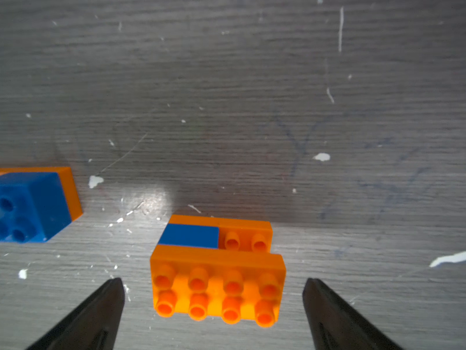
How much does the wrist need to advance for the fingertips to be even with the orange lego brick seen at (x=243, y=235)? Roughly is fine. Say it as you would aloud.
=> two centimetres
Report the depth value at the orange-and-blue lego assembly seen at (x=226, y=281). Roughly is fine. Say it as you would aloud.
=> eight centimetres
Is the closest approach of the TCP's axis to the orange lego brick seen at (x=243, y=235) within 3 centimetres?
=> yep
